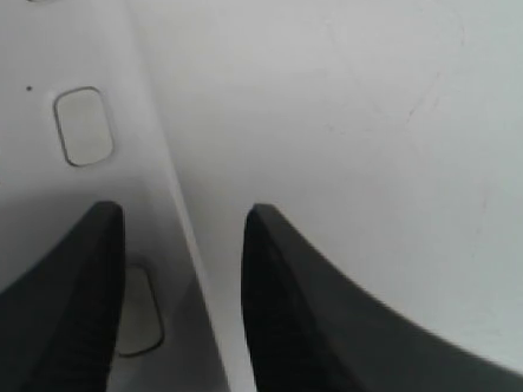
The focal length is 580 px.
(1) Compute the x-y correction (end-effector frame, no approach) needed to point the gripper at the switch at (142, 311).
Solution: 0.3 in left and 0.3 in down.
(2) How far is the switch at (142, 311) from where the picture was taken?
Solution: Around 4.8 in.
